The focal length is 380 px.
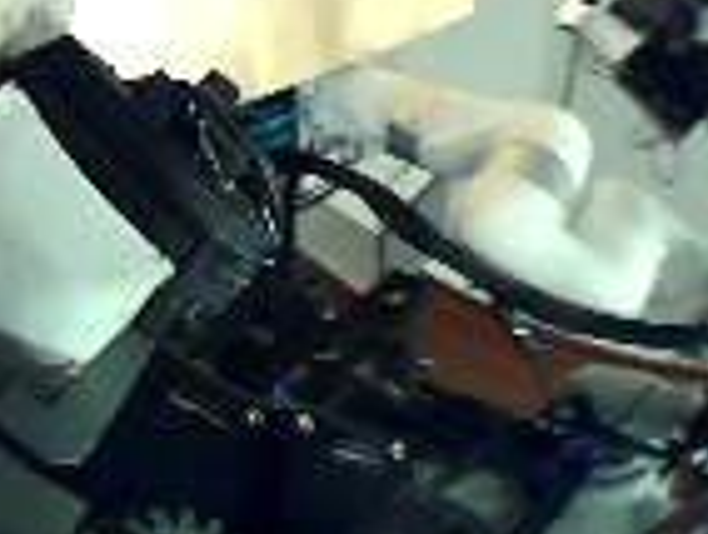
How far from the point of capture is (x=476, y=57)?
109.8 cm

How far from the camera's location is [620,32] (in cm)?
16.9

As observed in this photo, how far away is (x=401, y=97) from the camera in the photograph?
1.307 feet

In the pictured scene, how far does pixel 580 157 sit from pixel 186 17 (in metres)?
0.376

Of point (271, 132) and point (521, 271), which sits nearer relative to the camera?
point (521, 271)

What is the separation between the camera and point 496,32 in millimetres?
997

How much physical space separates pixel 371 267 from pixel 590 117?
83.5 cm

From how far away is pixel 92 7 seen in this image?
0.616 feet

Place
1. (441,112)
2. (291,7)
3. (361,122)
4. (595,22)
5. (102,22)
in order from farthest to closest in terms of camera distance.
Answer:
(361,122) → (441,112) → (291,7) → (102,22) → (595,22)

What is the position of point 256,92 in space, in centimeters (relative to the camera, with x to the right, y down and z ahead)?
(-9.6, -16.0, 34.5)

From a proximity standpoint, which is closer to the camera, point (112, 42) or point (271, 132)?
point (112, 42)

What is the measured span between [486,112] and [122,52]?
33.8 centimetres

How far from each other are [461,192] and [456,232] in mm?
34

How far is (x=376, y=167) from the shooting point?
54.42 inches

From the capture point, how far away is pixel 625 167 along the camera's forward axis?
3.694 ft

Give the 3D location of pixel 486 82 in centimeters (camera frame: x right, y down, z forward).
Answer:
(44.7, -54.4, 114.7)

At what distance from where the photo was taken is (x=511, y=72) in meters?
1.077

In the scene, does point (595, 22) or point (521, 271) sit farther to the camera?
point (521, 271)

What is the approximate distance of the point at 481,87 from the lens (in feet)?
3.847

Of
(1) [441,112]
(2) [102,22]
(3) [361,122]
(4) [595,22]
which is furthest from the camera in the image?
(3) [361,122]

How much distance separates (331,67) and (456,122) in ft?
0.512

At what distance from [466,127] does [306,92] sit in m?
0.201

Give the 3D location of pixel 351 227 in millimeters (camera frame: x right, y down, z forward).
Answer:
(-8, -127, 1304)
